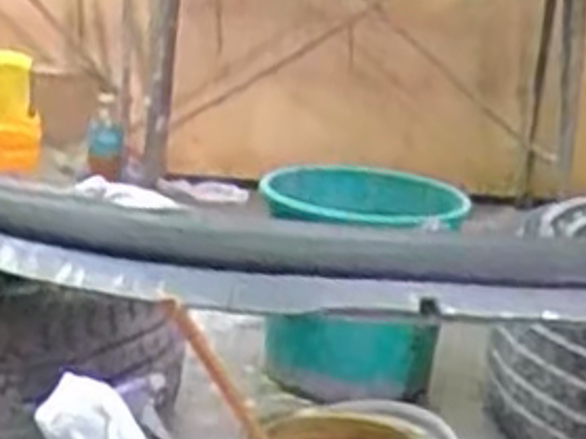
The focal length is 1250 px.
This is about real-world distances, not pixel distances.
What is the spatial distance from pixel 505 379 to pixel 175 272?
492 mm

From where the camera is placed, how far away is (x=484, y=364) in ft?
4.921

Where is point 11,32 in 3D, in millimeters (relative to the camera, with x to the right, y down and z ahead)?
(-539, -360, 2433)

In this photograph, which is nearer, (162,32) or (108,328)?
(108,328)

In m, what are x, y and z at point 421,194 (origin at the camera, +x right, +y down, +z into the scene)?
(0.167, -0.033, 1.617)

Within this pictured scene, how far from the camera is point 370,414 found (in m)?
1.072

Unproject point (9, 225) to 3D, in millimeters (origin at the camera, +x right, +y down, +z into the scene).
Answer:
(-267, 6, 1203)

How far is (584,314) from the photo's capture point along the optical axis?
3.682 ft

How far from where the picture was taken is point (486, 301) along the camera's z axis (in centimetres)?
112.5

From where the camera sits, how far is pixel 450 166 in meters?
2.616

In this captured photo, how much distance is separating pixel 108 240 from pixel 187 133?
4.353 ft

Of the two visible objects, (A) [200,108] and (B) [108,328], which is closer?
(B) [108,328]

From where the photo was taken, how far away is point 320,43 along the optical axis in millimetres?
2431

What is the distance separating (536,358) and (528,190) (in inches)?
48.32

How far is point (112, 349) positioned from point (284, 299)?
0.929ft

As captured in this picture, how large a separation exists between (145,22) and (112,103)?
186 millimetres

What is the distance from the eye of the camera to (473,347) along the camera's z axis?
58.78 inches

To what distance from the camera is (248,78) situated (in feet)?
8.057

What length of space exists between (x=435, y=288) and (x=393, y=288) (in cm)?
4.7

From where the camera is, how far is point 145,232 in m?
1.157
